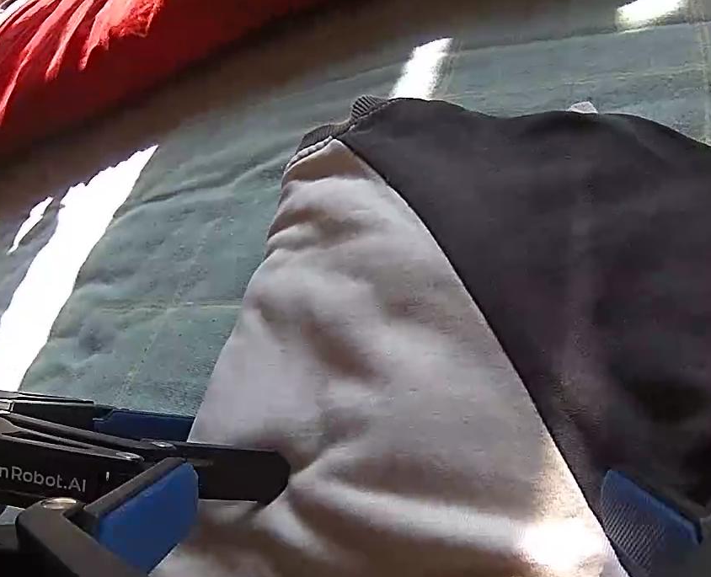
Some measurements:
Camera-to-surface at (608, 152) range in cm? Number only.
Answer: 22.3
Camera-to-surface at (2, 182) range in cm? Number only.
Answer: 101.7
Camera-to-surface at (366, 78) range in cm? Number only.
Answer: 42.9
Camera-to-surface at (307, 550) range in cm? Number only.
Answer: 19.8
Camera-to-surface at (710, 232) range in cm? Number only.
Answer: 19.0
